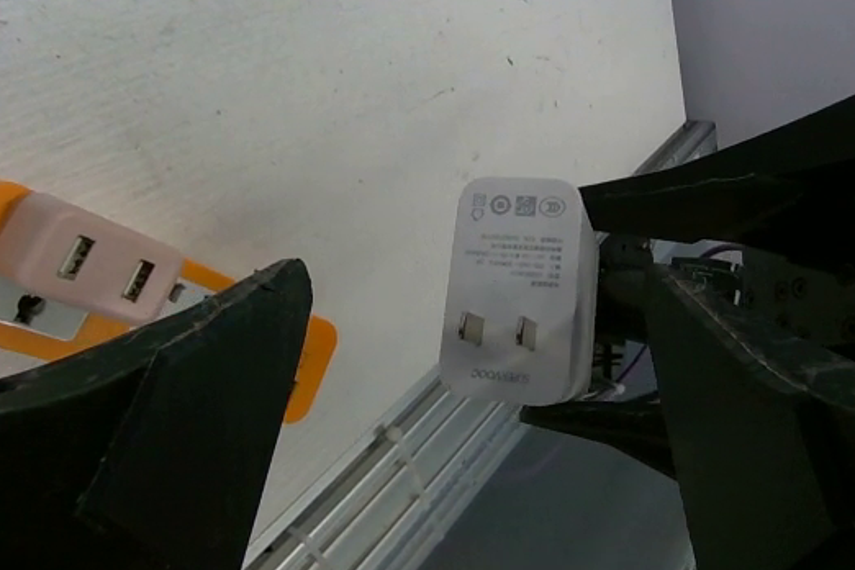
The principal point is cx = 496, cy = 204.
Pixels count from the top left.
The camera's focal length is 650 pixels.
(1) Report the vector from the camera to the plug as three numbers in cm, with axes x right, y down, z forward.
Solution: (0.5, 1.1, 15.7)
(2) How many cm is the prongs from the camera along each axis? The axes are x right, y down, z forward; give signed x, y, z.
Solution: (0.7, 3.1, 15.0)
